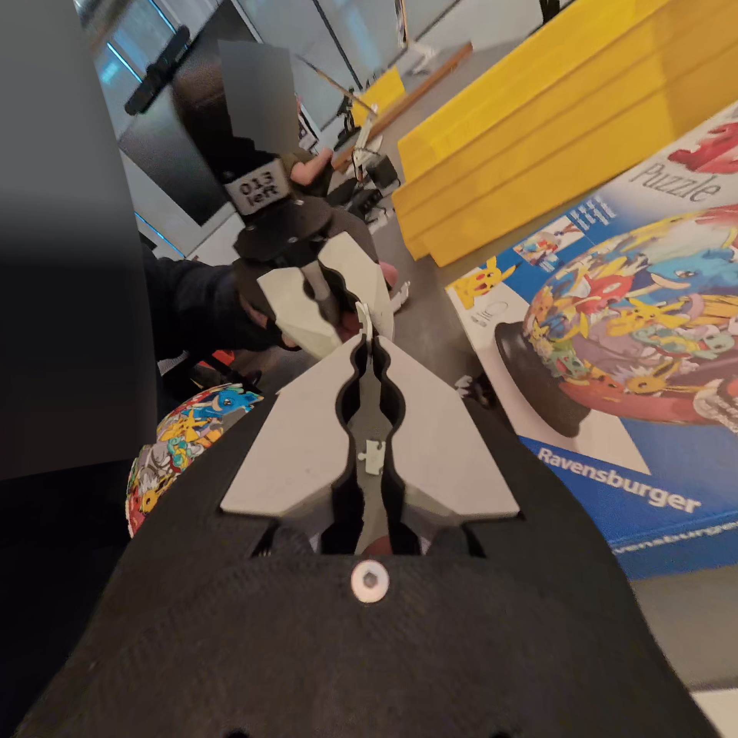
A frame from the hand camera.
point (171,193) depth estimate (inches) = 133.6
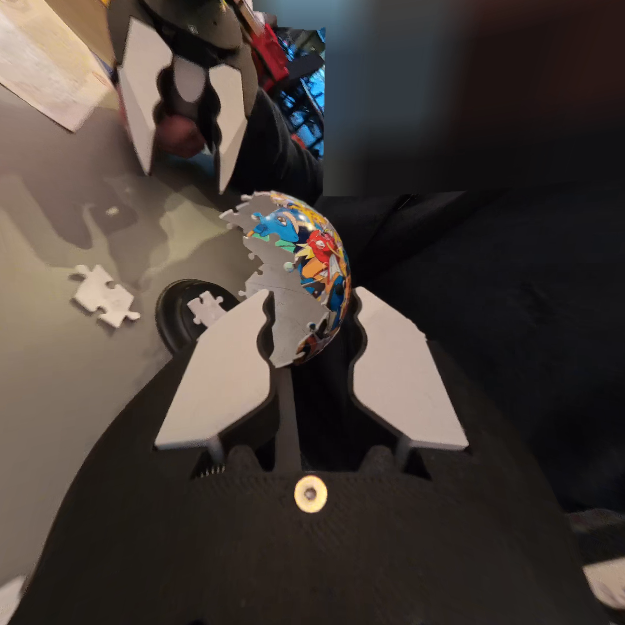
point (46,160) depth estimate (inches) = 6.8
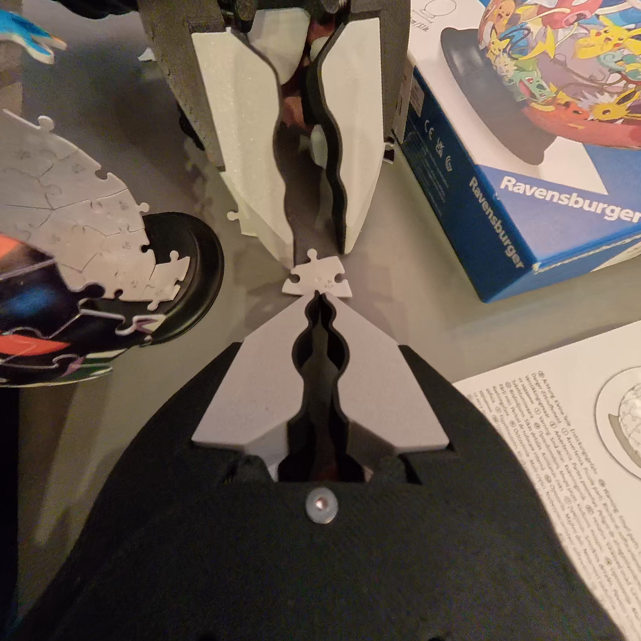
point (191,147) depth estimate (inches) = 7.8
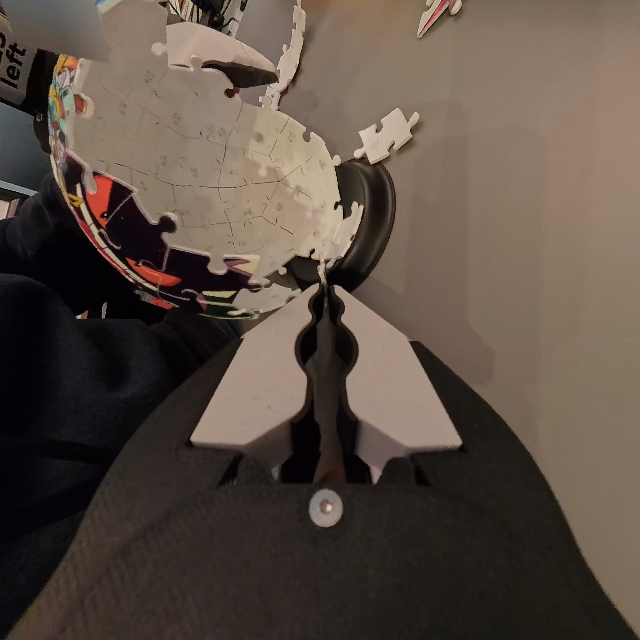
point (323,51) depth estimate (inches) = 8.9
